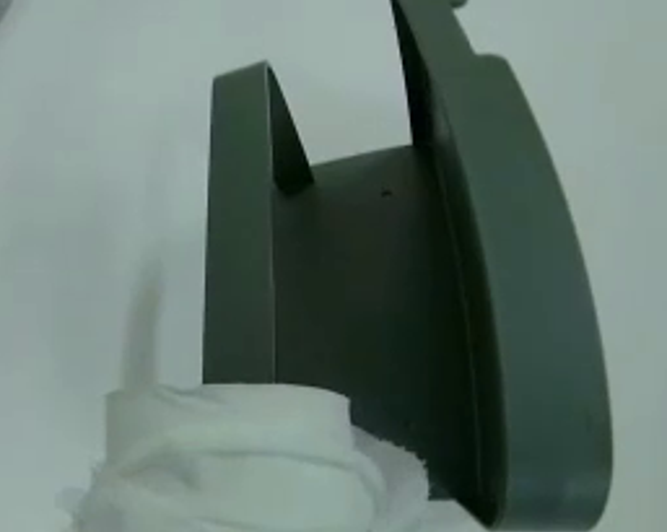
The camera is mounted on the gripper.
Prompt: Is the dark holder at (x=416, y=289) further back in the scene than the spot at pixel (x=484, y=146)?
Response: Yes.

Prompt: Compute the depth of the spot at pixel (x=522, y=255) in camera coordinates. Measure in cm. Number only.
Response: 8.3

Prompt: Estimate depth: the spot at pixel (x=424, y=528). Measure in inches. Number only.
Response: 5.3

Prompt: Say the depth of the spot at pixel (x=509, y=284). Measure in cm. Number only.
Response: 8.1

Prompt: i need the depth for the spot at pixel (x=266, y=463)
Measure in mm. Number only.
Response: 63

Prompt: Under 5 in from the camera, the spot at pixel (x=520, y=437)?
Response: Yes.

